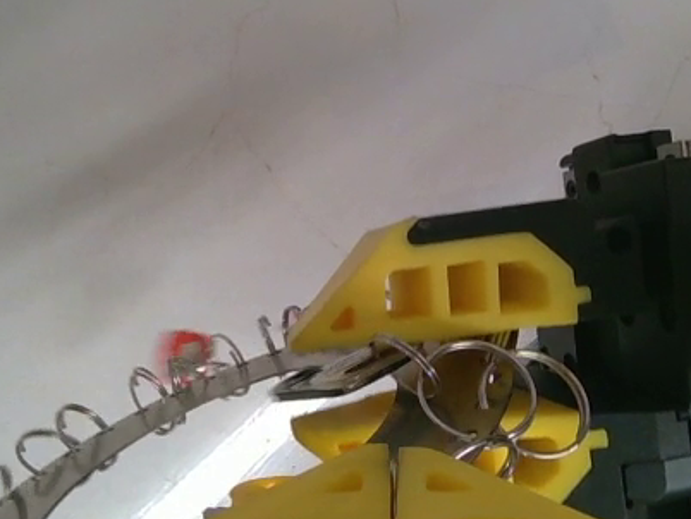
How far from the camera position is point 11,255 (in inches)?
12.11

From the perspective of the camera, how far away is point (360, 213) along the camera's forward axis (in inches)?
15.39

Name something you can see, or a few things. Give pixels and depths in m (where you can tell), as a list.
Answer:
- red tag (183, 344): 0.342 m
- keyring (81, 409)
- small dark key (337, 373): 0.148 m

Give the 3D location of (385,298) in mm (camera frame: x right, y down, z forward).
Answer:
(9, 8, 144)

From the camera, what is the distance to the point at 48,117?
317 millimetres

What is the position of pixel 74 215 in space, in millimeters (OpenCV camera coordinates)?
(-125, -21, 320)

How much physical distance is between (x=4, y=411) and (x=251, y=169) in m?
0.161

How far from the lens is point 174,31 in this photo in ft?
1.132

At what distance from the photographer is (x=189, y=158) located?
34.7 centimetres

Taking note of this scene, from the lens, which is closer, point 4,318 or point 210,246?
point 4,318

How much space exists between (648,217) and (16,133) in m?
0.276

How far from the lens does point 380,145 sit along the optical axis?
400mm

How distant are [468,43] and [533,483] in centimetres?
35.1

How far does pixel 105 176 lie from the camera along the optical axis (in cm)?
32.7

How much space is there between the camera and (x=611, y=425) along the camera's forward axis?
0.461 ft

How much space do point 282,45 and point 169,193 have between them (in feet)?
0.345

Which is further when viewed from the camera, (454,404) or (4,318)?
(4,318)

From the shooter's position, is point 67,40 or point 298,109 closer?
point 67,40
